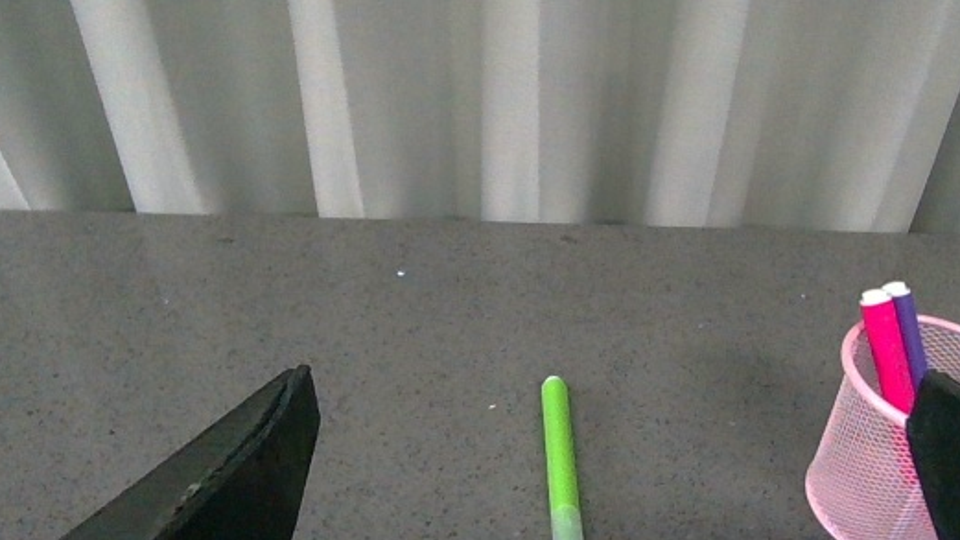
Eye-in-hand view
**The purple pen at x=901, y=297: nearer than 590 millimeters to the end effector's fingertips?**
yes

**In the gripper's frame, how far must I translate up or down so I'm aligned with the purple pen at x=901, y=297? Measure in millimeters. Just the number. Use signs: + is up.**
-118

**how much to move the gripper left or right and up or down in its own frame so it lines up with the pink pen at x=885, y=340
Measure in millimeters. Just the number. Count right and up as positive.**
(152, -139)

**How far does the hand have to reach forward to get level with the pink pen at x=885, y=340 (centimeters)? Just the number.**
20

